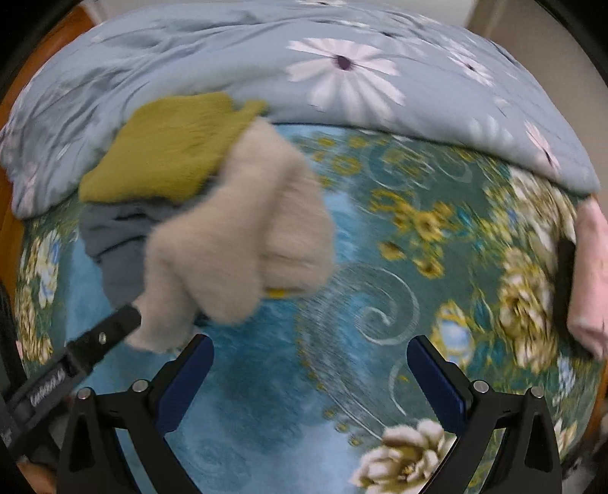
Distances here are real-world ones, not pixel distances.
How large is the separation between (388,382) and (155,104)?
528 mm

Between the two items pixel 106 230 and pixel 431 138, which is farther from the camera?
pixel 431 138

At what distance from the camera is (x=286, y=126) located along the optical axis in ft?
1.06

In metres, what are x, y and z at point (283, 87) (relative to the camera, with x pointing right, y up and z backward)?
(-0.033, 0.264, -0.275)

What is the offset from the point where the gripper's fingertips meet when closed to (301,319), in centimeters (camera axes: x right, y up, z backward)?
(-0.6, -2.9, -13.9)

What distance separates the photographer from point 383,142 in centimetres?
30.3

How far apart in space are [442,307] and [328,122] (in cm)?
30.8

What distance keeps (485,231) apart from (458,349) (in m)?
0.17

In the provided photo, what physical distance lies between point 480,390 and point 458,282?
0.801 feet

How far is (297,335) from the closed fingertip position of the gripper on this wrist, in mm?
144

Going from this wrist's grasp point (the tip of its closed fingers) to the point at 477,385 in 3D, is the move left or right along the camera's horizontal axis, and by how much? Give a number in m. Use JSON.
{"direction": "right", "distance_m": 0.065}

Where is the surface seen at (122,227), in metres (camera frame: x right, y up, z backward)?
(-0.225, 0.044, -0.220)

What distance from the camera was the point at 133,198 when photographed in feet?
0.73

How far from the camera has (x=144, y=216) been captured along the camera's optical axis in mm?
230

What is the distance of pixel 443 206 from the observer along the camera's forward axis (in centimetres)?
28.1

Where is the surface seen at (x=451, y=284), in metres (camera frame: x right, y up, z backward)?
(0.190, -0.027, -0.261)

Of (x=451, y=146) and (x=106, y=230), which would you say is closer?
(x=106, y=230)

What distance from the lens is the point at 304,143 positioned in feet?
1.02

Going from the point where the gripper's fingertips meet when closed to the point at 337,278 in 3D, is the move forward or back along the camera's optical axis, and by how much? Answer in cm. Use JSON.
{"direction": "forward", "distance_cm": 14.6}

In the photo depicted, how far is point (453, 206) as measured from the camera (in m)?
0.28

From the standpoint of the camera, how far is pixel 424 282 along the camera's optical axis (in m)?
0.27

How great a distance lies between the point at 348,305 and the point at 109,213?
1.098 ft

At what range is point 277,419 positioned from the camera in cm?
23.9

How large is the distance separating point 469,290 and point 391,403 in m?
0.18
